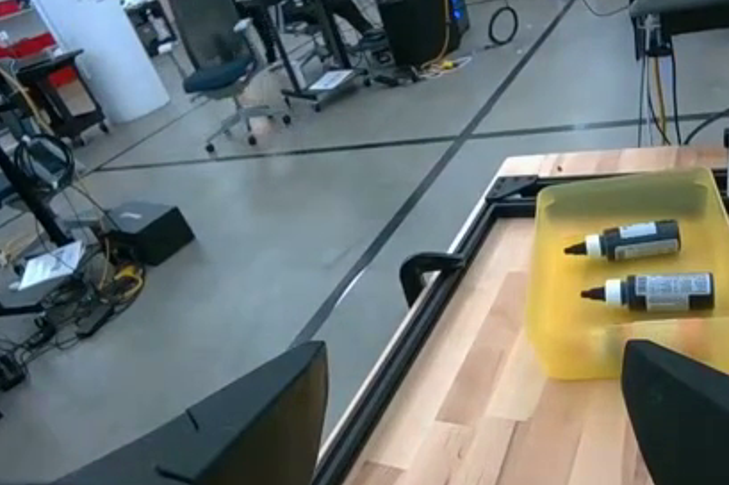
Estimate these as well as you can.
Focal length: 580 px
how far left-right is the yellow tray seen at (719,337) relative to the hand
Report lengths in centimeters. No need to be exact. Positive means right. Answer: 22
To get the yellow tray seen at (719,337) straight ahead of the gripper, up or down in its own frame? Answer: down
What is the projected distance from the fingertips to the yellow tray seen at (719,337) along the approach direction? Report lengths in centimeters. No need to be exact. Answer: 31
